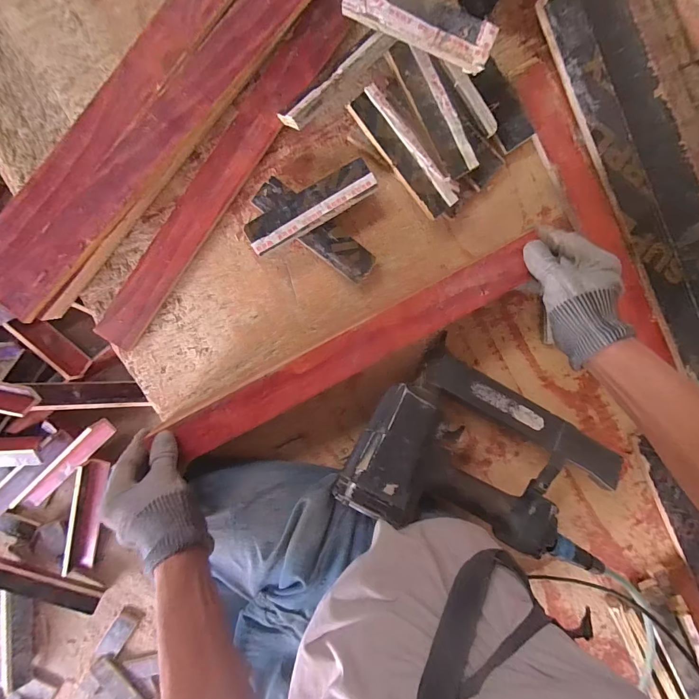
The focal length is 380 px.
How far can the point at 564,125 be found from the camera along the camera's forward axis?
45.8cm

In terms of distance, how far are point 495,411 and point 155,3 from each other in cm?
62.4

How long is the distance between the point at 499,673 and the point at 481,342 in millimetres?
336

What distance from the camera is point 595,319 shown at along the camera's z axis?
0.353 meters

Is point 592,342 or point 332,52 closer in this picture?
point 592,342

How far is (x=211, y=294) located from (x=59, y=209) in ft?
0.589

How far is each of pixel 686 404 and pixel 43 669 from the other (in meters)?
1.732

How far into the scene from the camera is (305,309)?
1.599 feet

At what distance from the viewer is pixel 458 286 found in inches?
16.74

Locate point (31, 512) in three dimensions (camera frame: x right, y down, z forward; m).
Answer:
(-0.925, 0.474, 1.097)

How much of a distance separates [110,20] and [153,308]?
0.323 meters

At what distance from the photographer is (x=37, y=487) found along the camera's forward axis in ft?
3.506

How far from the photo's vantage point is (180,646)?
30.7cm

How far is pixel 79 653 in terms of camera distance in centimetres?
117.3

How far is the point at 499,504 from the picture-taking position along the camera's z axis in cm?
44.0

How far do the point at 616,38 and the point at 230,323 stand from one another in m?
0.579

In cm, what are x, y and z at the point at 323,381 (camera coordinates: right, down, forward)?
(-3.0, 3.7, 43.7)

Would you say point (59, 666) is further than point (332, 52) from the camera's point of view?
Yes

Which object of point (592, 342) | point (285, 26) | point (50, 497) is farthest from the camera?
point (50, 497)

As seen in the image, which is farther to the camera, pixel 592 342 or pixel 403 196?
pixel 403 196

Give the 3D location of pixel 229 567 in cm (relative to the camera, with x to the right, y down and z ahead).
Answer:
(-14.2, 25.8, 44.6)

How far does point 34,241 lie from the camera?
42.0 centimetres

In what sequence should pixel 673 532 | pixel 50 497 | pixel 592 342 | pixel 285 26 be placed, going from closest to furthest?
pixel 592 342
pixel 285 26
pixel 673 532
pixel 50 497
